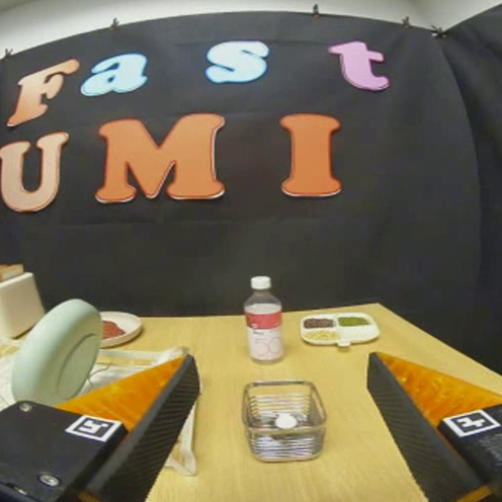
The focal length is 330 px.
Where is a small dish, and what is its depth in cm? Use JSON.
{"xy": [120, 327], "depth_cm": 66.7}
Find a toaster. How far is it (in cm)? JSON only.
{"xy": [1, 301], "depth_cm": 52.0}
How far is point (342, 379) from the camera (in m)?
0.45
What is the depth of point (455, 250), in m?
0.84
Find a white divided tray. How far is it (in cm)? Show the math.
Pixel: (338, 329)
Opposite edges: (299, 332), (378, 328)
Span in the image = sqrt((378 - 299)^2 + (332 - 328)^2) = 79 px
Physical span: about 15.7 cm
Distance from the camera = focal length * physical span / span in the image = 330 * 15.7 / 79 = 65.6 cm
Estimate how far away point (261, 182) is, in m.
0.81
